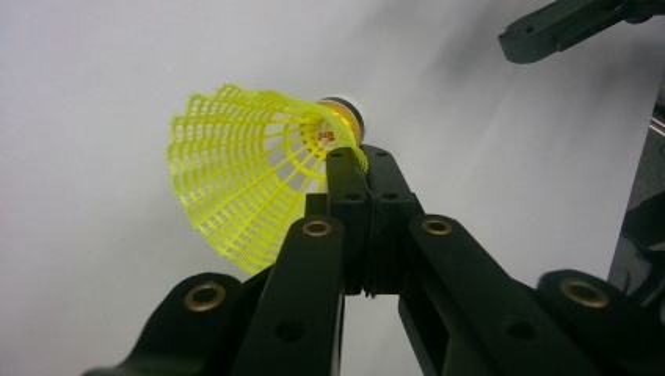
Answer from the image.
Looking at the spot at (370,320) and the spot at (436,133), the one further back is the spot at (436,133).
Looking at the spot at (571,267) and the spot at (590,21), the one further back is the spot at (571,267).
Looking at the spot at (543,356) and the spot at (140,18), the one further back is the spot at (140,18).
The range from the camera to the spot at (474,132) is 20.5 cm.
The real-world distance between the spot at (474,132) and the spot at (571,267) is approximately 9.2 cm.
